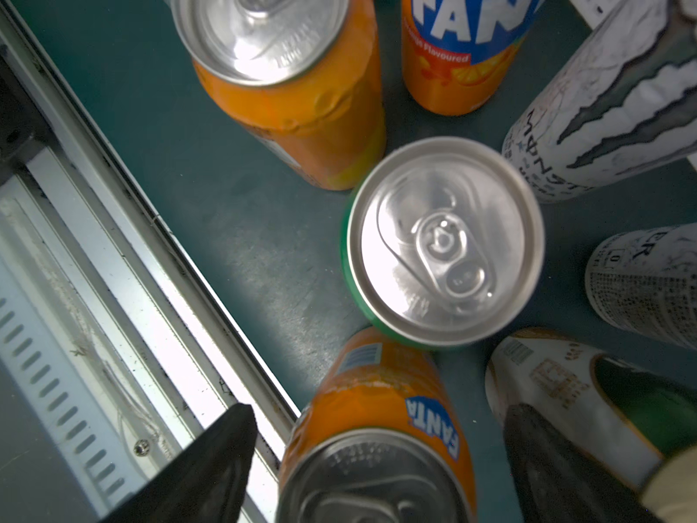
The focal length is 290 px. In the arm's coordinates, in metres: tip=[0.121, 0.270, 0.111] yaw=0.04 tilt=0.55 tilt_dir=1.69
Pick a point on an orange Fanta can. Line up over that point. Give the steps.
Orange Fanta can: pixel (463, 37)
Spot straight below the gripper: (375, 423)
Gap right in the image: about 0.036 m
Gap up in the image: about 0.140 m
Image right, in the arm's axes = (cos(yaw), sin(yaw)) = (cos(0.04), sin(0.04)) = (0.999, 0.040)
Image up, in the arm's axes = (-sin(yaw), cos(yaw)) = (-0.040, 0.999)
Move = gap right * image right + gap up * image up = 0.036 * (0.999, 0.040) + 0.140 * (-0.040, 0.999) = (0.030, 0.141) m
Goal = tip + move = (0.121, 0.270) + (0.030, 0.141) = (0.151, 0.411) m
Distance to move = sqrt(0.030^2 + 0.141^2) = 0.144 m
Lined up before the move (within 0.02 m)? 0.144 >= 0.02, so no
